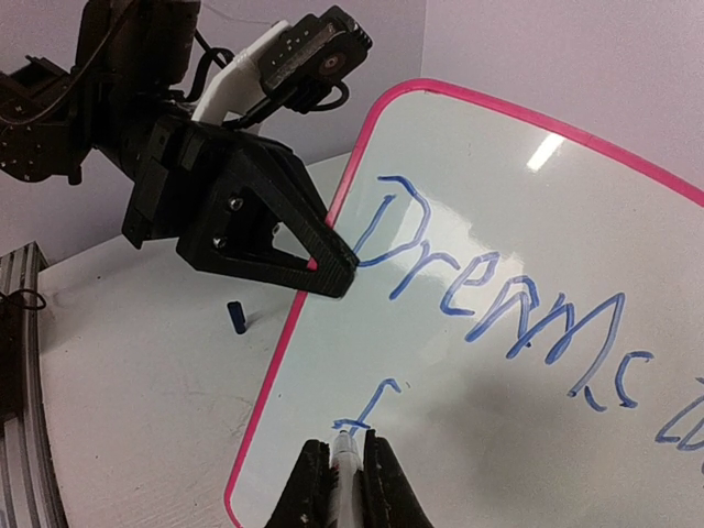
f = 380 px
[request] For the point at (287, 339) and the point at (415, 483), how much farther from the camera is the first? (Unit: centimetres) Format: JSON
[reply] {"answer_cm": 3.5}
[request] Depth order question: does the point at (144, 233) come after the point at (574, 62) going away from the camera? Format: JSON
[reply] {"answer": false}
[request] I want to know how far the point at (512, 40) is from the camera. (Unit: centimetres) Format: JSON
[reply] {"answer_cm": 47.5}
